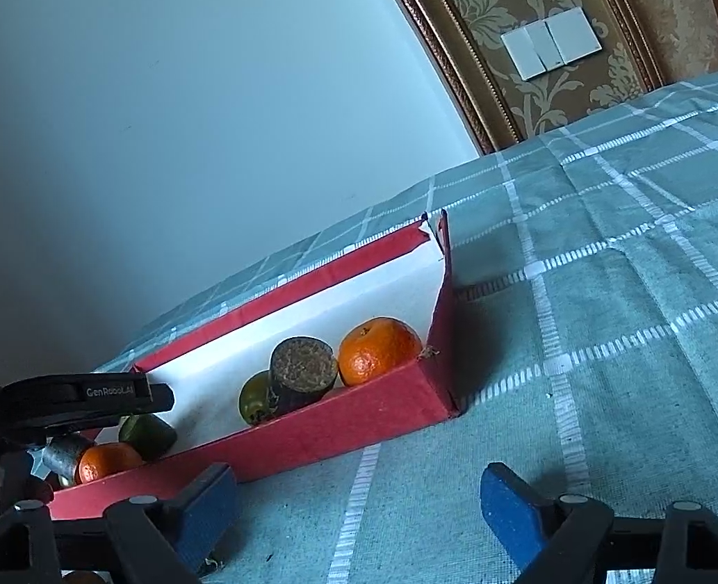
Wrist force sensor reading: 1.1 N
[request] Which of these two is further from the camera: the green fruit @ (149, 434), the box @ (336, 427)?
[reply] When the green fruit @ (149, 434) and the box @ (336, 427) are compared by camera distance, the farther is the green fruit.
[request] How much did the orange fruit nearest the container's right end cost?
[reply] The photo can't show what that fruit cost.
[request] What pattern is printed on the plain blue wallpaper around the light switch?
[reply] The wallpaper around the switch isn't plain blue; it is brownish with a pale leafy floral pattern.
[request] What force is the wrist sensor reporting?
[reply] 1.1 N
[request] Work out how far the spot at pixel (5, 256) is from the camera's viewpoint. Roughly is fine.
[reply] The spot at pixel (5, 256) sits 37 inches from the camera.
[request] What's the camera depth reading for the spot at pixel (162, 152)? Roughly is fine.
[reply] In this image, the depth of the spot at pixel (162, 152) is roughly 36 inches.
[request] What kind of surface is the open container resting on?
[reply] A blue-green checked cloth
